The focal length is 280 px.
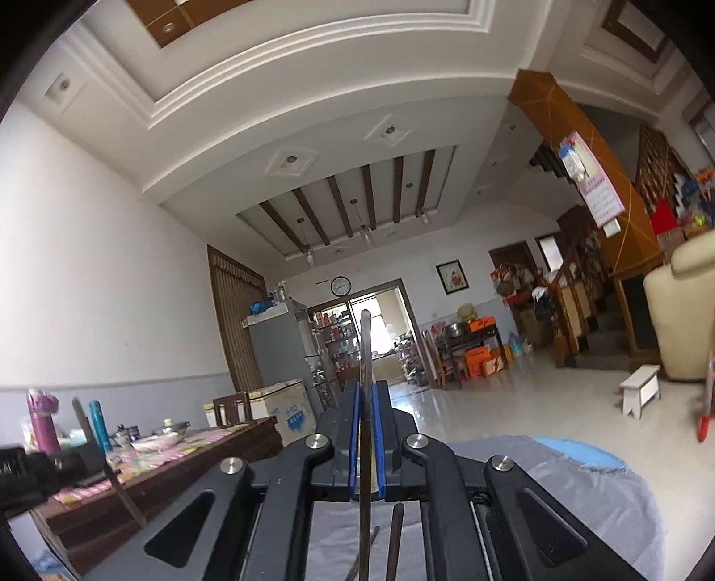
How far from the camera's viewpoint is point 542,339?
155.39 inches

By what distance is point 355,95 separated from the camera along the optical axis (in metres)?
1.521

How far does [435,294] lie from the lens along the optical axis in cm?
481.3

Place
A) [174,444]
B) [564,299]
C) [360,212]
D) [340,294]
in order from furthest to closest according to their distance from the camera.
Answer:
[340,294], [360,212], [564,299], [174,444]

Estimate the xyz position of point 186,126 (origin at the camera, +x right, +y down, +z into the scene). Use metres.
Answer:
(-1.204, -1.289, 1.255)

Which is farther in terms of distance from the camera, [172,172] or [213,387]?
[213,387]

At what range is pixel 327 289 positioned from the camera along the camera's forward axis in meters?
4.979

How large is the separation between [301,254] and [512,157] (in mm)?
3764

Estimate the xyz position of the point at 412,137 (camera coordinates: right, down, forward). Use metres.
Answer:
(0.481, -1.716, 2.228)

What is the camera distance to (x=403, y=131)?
210.9 cm

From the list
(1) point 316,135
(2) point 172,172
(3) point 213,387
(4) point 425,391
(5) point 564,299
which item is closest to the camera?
(2) point 172,172

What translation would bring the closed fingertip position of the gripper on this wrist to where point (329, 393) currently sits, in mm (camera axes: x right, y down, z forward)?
(-433, 994, 3374)

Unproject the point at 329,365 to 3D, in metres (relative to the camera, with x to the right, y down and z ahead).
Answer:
(-0.519, 0.783, 4.225)

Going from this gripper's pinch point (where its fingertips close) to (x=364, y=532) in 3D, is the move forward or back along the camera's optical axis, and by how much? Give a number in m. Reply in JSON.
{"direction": "back", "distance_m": 0.031}

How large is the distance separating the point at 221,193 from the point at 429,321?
12.502 ft

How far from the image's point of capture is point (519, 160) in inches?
130.89

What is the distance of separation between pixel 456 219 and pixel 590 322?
315.2 cm

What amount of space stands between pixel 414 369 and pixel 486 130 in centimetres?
400.2

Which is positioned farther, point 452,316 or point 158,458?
point 452,316

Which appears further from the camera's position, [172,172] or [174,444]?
[172,172]

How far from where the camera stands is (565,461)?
0.355m

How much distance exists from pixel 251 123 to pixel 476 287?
4.443 meters

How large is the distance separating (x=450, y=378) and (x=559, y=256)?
3641mm

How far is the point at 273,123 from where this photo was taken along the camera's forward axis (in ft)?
5.118

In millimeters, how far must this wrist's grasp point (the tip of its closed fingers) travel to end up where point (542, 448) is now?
559

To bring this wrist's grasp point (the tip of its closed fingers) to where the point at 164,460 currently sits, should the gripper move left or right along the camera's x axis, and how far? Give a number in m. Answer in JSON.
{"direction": "left", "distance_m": 0.487}

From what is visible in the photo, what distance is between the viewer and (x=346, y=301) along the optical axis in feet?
16.252
